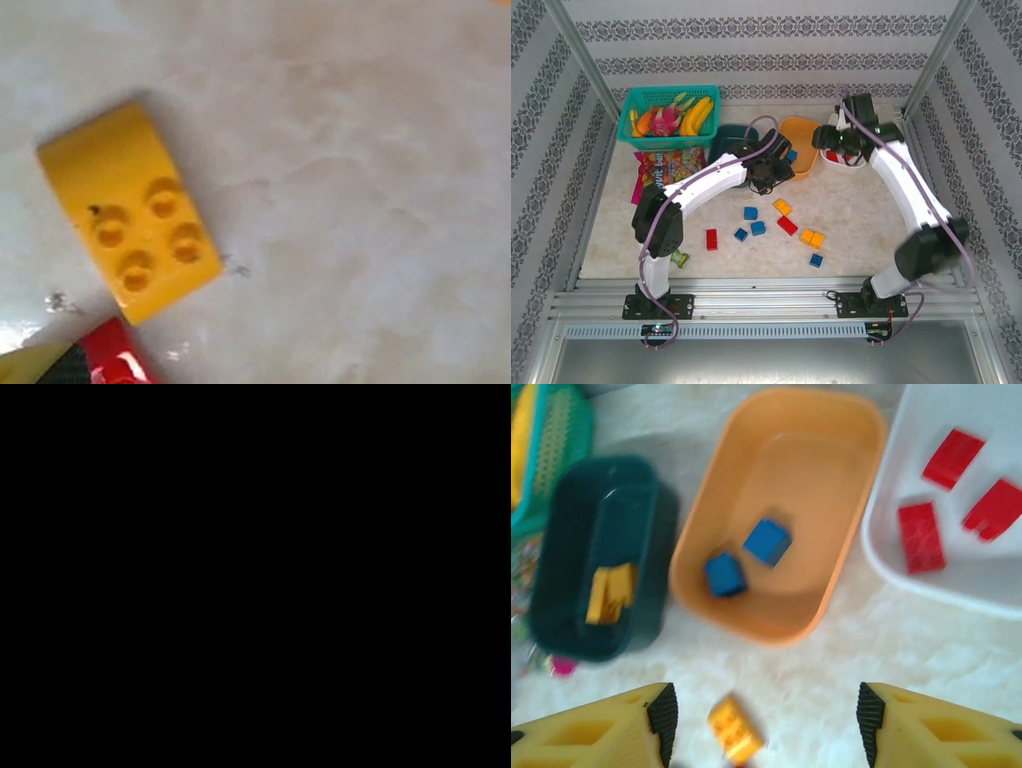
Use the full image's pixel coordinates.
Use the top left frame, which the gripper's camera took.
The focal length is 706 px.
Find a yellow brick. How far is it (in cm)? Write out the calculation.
Position in the image: (132, 209)
Edge pixels: (85, 123), (179, 300)
Size in pixels = sqrt((179 - 85)^2 + (300 - 123)^2) = 200 px
True size ≈ 6.0 cm
Distance = focal length * true size / size in pixels = 706 * 6.0 / 200 = 21.2 cm
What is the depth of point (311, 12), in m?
0.225
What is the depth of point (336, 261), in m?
0.254
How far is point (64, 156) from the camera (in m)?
0.195
